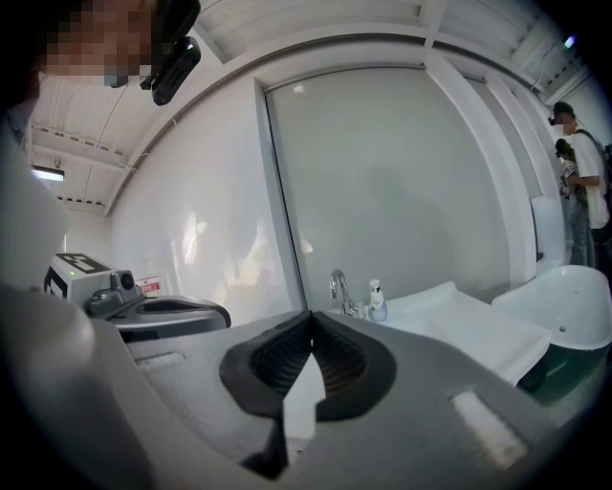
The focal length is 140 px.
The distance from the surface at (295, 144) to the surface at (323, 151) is 0.206 m.
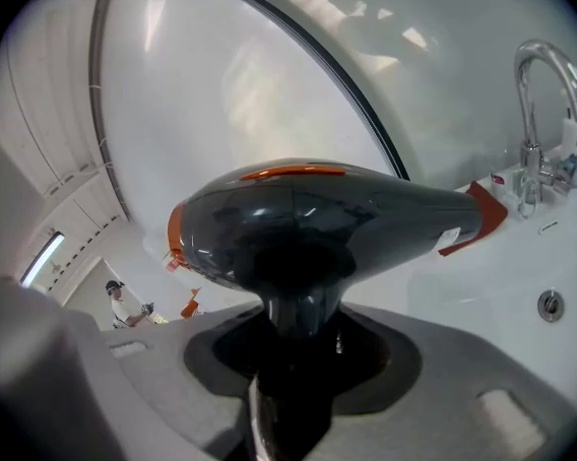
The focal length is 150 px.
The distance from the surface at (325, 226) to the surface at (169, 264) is 1.067 m.
